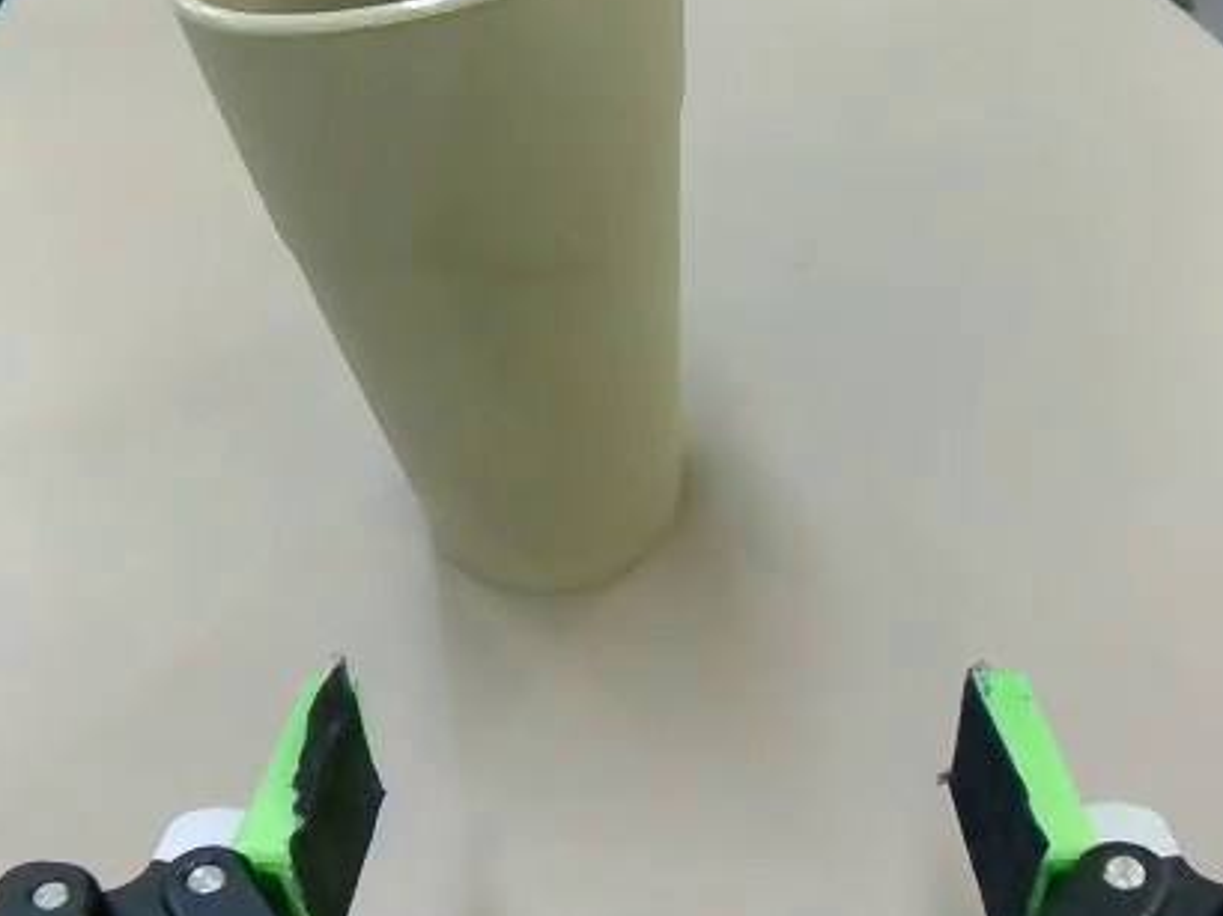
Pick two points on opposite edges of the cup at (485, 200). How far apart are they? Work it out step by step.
Physical size: about 7.3 cm
Endpoints: (267, 204), (679, 197)
Size in pixels = sqrt((679 - 267)^2 + (204 - 197)^2) = 412 px
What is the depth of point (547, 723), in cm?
23.6
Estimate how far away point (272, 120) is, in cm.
15.3
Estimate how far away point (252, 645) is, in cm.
25.5
